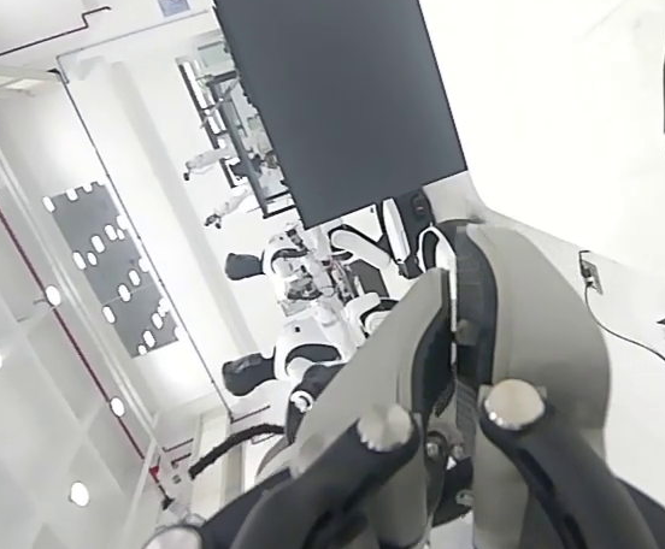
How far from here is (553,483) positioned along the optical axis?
0.07 meters

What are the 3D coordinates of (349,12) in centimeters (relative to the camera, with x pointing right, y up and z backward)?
(8.3, 80.2, -177.2)

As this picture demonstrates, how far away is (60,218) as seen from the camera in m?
6.60

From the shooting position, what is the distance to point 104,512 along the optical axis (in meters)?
5.91

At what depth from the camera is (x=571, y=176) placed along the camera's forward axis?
0.47 metres

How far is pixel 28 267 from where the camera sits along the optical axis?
6.63m

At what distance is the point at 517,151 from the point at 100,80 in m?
6.48

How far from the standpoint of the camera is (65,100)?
641.5 centimetres

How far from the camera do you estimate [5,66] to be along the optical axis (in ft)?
20.62

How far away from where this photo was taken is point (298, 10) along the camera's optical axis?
177.4 centimetres

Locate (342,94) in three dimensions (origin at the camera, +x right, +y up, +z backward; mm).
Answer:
(70, 576, -1872)

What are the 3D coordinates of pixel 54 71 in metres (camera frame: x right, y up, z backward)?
(-2.743, 2.065, -6.341)

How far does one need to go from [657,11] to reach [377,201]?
1.73 metres

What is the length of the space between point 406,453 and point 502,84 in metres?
0.54

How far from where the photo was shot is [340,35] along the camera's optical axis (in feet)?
5.90
